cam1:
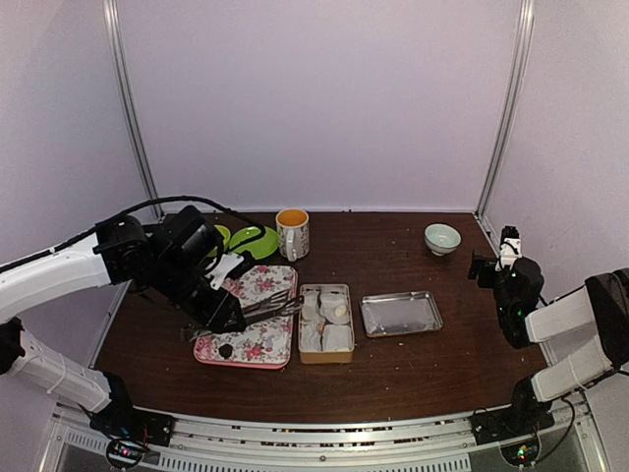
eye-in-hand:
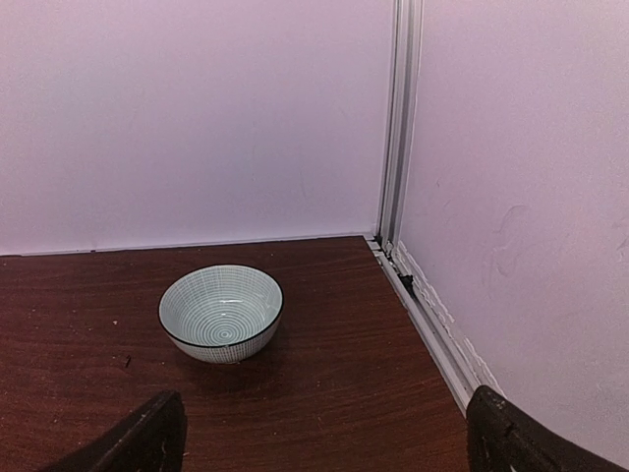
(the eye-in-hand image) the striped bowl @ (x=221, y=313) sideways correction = Left 9.8 cm.
